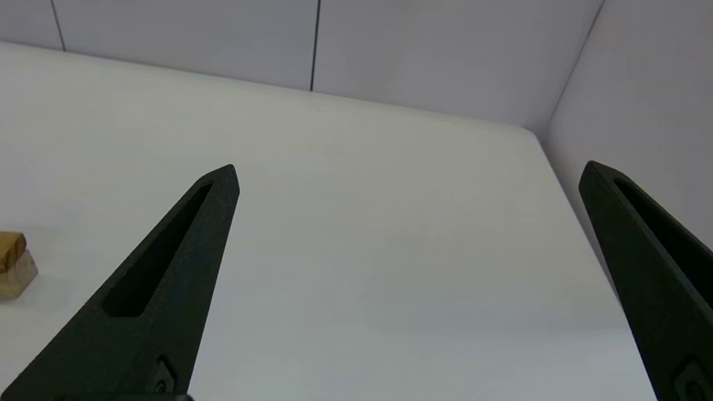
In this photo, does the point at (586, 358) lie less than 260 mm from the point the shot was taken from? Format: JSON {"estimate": false}
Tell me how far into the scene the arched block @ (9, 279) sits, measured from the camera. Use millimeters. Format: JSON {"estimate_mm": 348}
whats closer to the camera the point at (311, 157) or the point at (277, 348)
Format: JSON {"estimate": "point at (277, 348)"}
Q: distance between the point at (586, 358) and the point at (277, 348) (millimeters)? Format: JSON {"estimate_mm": 262}
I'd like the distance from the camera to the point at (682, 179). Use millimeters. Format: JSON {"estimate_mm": 406}
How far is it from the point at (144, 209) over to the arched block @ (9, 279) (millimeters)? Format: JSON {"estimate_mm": 131}
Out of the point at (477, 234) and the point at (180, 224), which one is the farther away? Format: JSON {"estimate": "point at (477, 234)"}
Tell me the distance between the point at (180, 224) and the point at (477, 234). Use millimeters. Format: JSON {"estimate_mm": 431}
